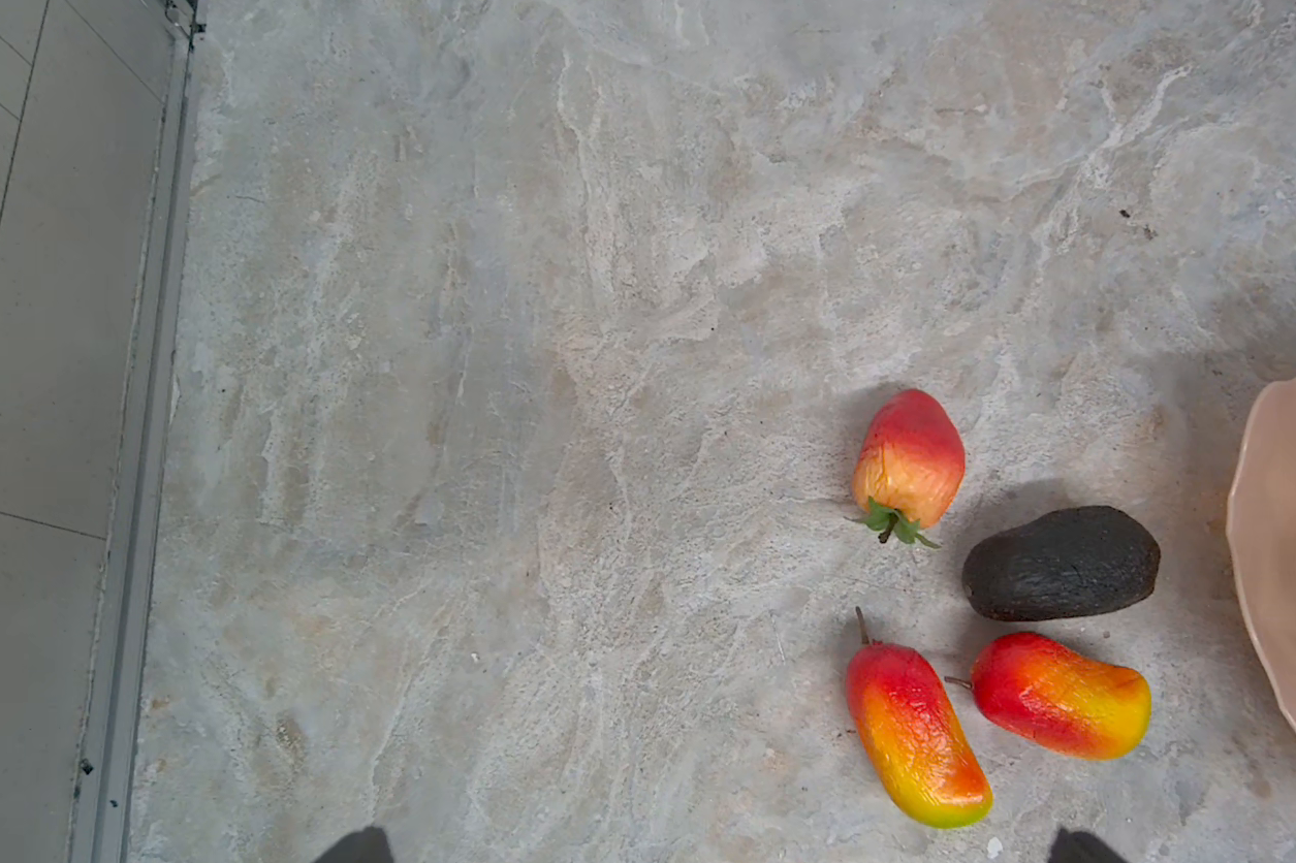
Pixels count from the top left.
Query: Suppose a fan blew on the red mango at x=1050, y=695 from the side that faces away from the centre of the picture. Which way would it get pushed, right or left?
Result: left
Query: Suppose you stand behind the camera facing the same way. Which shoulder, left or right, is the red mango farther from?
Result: left
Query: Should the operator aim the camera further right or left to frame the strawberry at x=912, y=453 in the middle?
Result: right
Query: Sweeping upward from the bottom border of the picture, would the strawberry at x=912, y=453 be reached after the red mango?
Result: yes
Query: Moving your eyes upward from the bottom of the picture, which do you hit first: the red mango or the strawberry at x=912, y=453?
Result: the red mango
